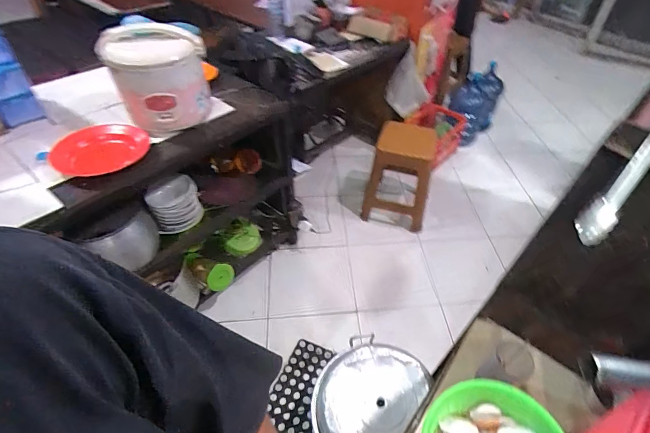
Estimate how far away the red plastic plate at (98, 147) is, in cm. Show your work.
Edges: (47, 162), (150, 138)
Actual size ≈ 31.5 cm
Size in the image = √((150 - 47)² + (162 - 138)²) = 106 px
Focal length ≈ 360 px
Depth = focal length × actual size / size in the image = 360 × 31.5 / 106 = 107.0 cm
